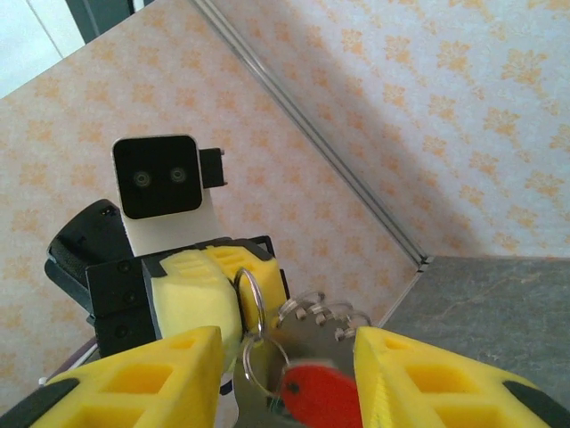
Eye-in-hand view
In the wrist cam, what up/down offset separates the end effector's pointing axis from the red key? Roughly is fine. 2 cm down
